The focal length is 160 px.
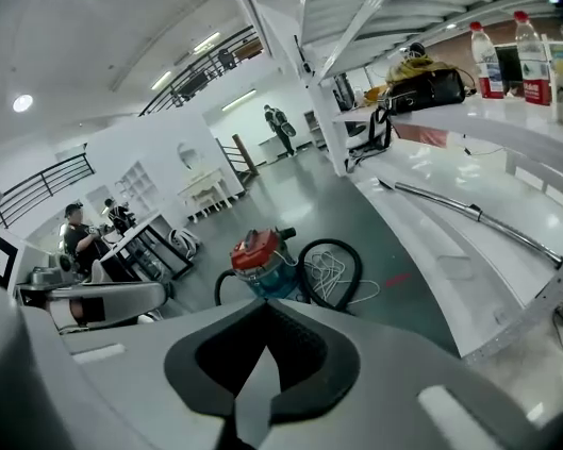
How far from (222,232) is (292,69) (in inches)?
204.61

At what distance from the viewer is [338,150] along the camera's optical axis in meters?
1.730

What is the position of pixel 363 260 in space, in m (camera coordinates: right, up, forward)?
(0.498, -0.214, 0.926)

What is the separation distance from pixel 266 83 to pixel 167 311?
5914 millimetres

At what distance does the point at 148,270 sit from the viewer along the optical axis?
1.220 metres

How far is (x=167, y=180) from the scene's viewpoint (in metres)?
2.960

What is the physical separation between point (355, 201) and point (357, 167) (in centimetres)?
30.7

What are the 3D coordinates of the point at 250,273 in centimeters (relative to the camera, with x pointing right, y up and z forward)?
(-14.7, -23.8, 75.4)

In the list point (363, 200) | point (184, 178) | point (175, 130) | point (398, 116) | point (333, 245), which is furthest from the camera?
point (184, 178)

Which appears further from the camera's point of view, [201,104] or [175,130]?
[201,104]

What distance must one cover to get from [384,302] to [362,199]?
972mm

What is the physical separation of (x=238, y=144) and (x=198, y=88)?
6.968 feet

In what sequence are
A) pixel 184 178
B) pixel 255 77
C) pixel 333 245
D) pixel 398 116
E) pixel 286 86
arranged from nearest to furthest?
1. pixel 398 116
2. pixel 333 245
3. pixel 184 178
4. pixel 255 77
5. pixel 286 86

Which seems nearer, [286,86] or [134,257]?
[134,257]

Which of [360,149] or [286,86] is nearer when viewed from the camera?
[360,149]

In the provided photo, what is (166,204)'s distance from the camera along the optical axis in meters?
3.077

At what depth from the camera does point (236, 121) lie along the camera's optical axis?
4.532 meters

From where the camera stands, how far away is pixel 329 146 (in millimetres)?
1783

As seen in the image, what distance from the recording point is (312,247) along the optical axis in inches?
42.84

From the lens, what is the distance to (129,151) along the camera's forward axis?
2547mm

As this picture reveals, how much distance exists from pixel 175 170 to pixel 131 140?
1353 mm

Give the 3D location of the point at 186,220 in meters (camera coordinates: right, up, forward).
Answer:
(-2.281, 0.090, 3.506)

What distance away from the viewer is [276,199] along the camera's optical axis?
2.280m
